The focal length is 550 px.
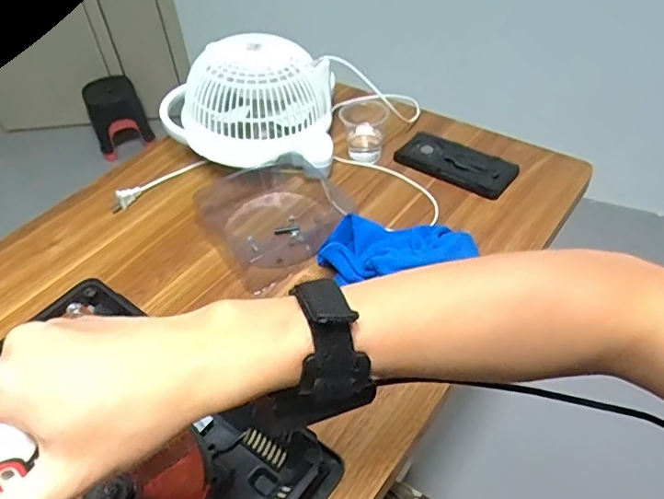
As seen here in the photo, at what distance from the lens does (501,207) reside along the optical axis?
29.34 inches

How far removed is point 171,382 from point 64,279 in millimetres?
525

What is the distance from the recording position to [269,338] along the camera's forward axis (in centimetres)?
27.3

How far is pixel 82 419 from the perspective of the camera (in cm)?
24.9

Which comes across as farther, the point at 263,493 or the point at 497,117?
the point at 497,117

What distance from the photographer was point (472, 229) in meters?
0.751

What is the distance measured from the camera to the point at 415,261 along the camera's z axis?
1.956ft

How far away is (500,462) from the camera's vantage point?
1.111 m

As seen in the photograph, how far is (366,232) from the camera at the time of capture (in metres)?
0.655

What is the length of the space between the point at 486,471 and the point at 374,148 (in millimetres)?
724

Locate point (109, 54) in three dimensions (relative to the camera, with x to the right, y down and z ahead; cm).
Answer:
(-98.8, -86.5, 244.0)

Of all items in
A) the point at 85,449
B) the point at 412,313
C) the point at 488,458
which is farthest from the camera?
the point at 488,458

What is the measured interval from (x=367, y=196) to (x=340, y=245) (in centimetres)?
16.6

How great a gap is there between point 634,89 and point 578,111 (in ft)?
0.450

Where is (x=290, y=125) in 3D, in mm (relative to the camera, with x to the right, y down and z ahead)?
(-61, -181, 801)

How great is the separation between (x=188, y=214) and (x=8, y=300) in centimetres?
25.0

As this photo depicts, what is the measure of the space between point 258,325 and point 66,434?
99mm

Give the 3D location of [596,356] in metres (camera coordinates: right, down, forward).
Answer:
(0.145, 0.059, 0.301)

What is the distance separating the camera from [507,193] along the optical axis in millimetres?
754

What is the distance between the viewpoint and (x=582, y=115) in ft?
2.263

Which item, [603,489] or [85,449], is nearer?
[85,449]

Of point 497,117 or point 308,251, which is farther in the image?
point 497,117

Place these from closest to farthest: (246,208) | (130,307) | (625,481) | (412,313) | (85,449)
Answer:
(85,449)
(412,313)
(130,307)
(246,208)
(625,481)
